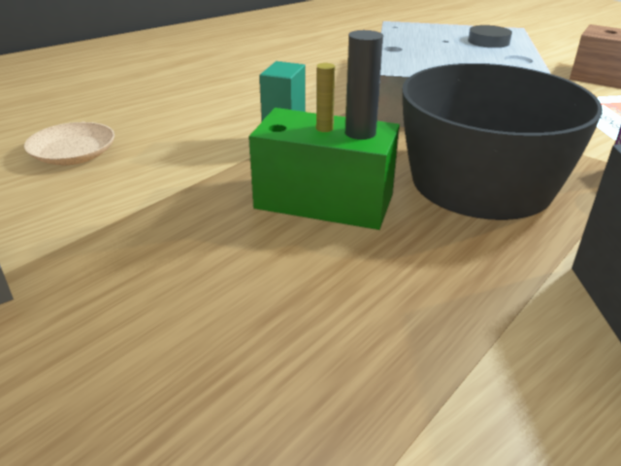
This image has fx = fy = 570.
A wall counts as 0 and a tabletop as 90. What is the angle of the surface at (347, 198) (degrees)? About 0°
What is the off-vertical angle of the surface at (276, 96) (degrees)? About 0°
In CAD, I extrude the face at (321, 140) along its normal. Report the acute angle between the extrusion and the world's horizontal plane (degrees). About 89°
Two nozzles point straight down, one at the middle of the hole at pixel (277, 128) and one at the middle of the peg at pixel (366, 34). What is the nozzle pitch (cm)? About 5.6 cm
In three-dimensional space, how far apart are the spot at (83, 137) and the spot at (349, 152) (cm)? About 26.5 cm
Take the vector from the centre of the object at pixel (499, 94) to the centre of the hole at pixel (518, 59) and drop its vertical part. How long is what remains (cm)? About 16.5 cm
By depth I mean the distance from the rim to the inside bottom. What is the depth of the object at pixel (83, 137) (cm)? About 1.0 cm
